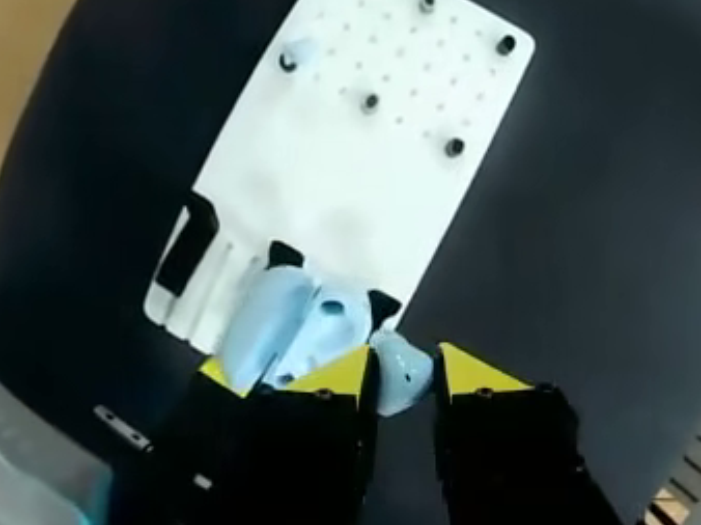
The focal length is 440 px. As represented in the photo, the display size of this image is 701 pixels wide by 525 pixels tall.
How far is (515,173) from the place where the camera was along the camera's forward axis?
276mm

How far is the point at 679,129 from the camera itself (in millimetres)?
267

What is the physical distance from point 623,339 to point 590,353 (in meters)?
0.031

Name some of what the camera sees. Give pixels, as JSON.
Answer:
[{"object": "small light blue earbud", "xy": [405, 376]}, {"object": "open case", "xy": [289, 322]}]

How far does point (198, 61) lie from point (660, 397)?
45.1cm

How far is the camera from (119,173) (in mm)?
286

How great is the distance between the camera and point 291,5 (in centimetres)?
26.7

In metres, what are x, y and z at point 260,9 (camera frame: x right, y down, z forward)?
(-0.070, -0.173, 0.269)

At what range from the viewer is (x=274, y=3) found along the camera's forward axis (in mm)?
268

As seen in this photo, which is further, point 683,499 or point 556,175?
point 683,499

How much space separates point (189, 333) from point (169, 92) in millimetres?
167

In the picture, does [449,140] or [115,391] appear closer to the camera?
[449,140]

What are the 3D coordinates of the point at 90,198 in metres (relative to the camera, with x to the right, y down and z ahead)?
(-0.199, -0.039, 0.289)

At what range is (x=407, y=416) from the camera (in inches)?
11.70

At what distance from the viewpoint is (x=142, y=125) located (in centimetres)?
28.2

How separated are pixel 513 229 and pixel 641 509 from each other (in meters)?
0.318

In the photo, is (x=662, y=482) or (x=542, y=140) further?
(x=662, y=482)

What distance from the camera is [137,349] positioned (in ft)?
0.985
